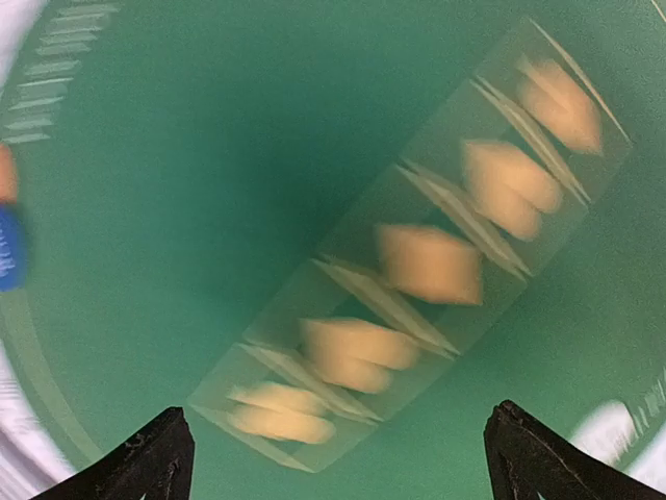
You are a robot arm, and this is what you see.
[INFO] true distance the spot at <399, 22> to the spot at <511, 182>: 7 cm.
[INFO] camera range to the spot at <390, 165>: 12 cm.
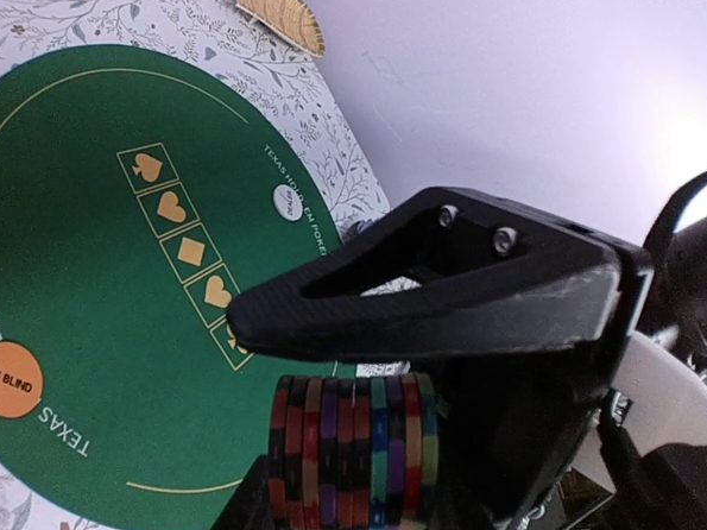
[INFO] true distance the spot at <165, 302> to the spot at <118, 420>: 11 cm.
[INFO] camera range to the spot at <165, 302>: 31 cm.
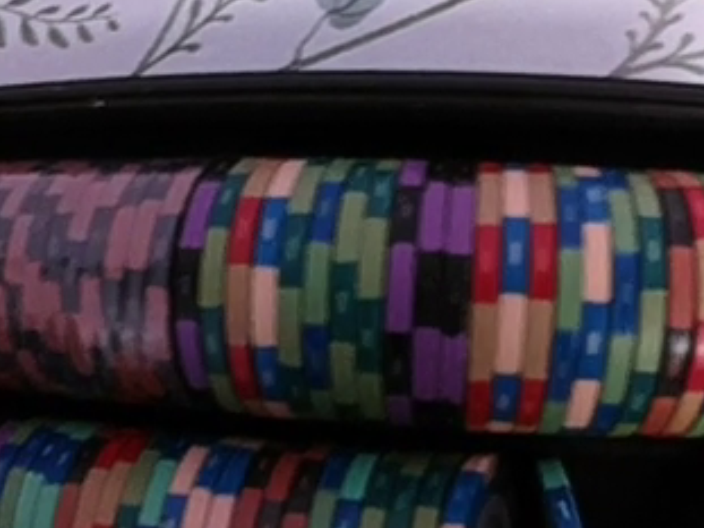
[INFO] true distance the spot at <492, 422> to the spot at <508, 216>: 3 cm.
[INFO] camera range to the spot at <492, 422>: 10 cm.
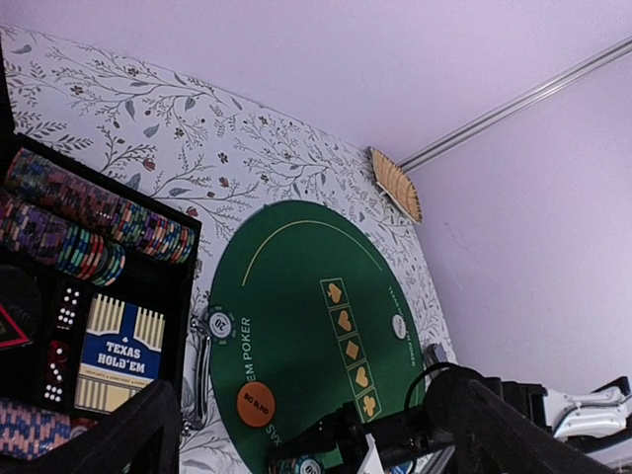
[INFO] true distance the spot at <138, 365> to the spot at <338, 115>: 58 cm.
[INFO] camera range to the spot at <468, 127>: 83 cm.
